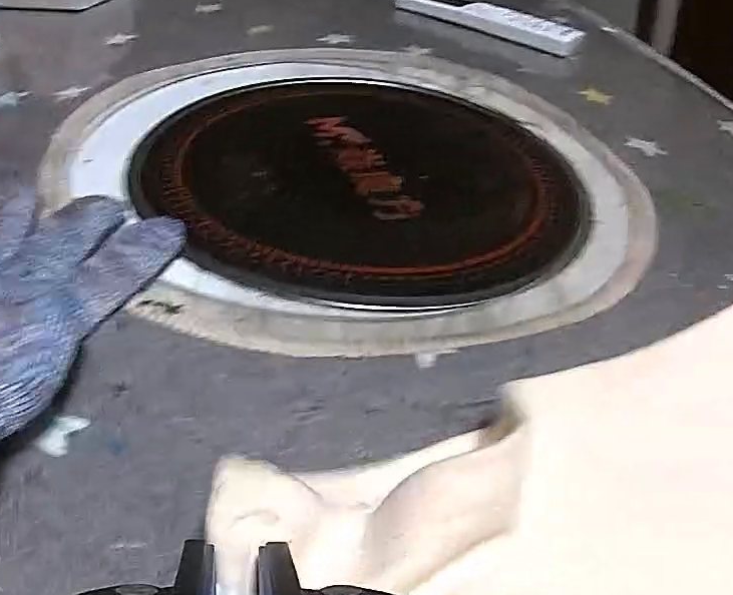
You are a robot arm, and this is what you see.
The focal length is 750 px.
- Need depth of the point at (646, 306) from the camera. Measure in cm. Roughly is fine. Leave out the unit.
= 30
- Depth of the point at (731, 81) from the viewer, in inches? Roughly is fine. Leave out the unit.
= 87
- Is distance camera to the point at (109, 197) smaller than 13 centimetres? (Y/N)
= N
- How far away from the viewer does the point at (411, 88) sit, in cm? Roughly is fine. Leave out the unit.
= 46
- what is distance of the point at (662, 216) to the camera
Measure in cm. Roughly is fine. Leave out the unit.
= 36
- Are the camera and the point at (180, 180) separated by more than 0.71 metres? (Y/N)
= N
